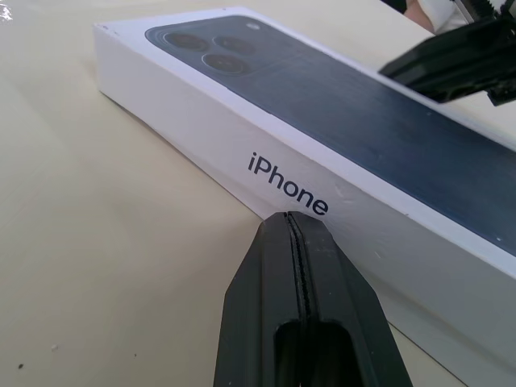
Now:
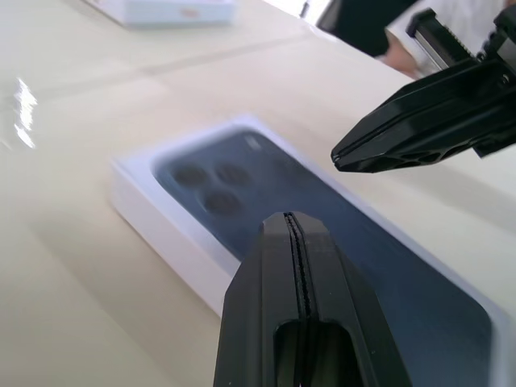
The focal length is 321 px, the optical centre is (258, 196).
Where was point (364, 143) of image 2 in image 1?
moved
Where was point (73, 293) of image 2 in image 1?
[76, 184]
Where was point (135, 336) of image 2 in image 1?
[148, 235]
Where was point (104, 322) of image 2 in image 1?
[112, 217]
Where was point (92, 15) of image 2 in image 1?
out of view
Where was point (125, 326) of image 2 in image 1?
[136, 223]
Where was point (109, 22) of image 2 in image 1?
out of view
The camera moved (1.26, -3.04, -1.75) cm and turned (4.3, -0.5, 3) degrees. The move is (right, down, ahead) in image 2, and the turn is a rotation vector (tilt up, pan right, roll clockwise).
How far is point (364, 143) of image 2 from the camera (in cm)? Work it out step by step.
In image 1: it moved, so can't triangulate
Depth ≈ 13.0 cm
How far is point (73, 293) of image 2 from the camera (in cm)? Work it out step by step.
In image 1: (76, 184)
Lens distortion: small
With the camera's turn undone = (76, 184) rotated by (-4.3, 0.5, -3) degrees = (80, 218)
Disparity in y = 218 - 293 = -75 px
Pixels from centre = 218 - 196 = 22 px
Depth = (focal length * move down - pixels from centre * move ahead) / disparity = (321 * (-3.04) - 22 * (-1.75)) / (-75) = (-975.84 - (-38.5)) / (-75) = -937.34 / (-75) = 12.5 cm
